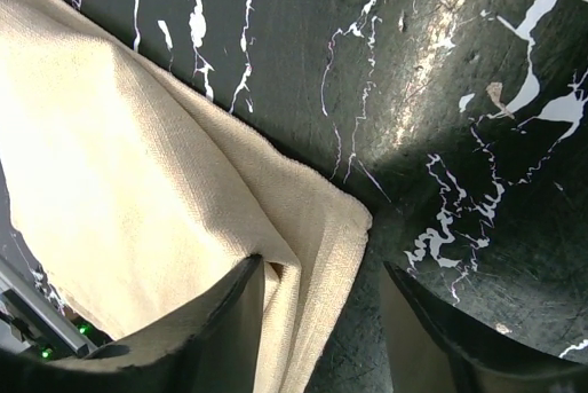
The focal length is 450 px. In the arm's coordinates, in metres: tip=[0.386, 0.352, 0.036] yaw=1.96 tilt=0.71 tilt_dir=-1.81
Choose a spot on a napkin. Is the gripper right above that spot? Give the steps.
Napkin: at (124, 172)
Where the gripper would land: (345, 246)
Offset right in the image ≈ -0.121 m
Offset up in the image ≈ 0.004 m
Image right, in the arm's axes = (cos(yaw), sin(yaw)) = (cos(1.96), sin(1.96)) = (-0.379, 0.925)
Image up, in the arm's axes = (-sin(yaw), cos(yaw)) = (-0.925, -0.379)
Move = offset right × image right + offset up × image up = -0.121 × (-0.379, 0.925) + 0.004 × (-0.925, -0.379) = (0.042, -0.113) m
Goal = tip + move = (0.386, 0.352) + (0.042, -0.113) = (0.428, 0.239) m
Distance to move = √(0.042² + (-0.113)²) = 0.121 m
Lined up (within 0.02 m)? 0.121 ≥ 0.02, so no
